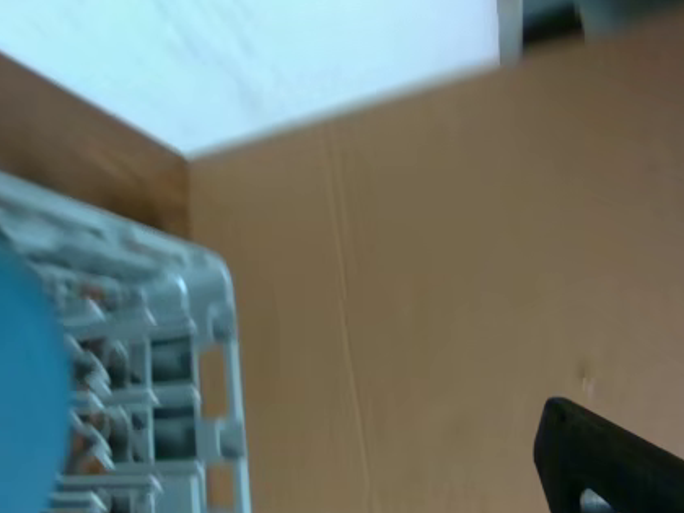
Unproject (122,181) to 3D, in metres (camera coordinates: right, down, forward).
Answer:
(-0.220, -0.075, 0.505)

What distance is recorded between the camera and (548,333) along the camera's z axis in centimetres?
48.1

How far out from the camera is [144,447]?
429 millimetres

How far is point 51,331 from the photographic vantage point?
25.1 cm

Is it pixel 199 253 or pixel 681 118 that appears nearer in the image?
pixel 199 253

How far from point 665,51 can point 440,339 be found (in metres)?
0.313

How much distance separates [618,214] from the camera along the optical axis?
479 millimetres

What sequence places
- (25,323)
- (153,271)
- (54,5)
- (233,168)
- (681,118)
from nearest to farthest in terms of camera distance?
(25,323)
(54,5)
(153,271)
(681,118)
(233,168)

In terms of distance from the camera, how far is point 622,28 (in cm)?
50.5

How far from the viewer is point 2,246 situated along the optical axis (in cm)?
23.6

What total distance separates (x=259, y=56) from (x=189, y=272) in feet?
0.662

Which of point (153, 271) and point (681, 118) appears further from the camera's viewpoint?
point (681, 118)

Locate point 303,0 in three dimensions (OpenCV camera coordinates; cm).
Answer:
(-3.0, -19.9, 40.7)

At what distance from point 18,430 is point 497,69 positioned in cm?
50.5

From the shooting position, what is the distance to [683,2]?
492 millimetres

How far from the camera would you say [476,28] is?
0.486 meters

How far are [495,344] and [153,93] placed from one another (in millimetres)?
390

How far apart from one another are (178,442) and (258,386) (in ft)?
0.455

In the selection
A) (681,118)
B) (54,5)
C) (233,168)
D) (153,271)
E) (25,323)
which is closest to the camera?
(25,323)

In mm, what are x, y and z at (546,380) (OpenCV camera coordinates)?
(170, 105, 476)

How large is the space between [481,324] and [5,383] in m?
0.392

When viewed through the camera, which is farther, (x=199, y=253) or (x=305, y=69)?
(x=305, y=69)

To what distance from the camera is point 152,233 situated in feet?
1.233
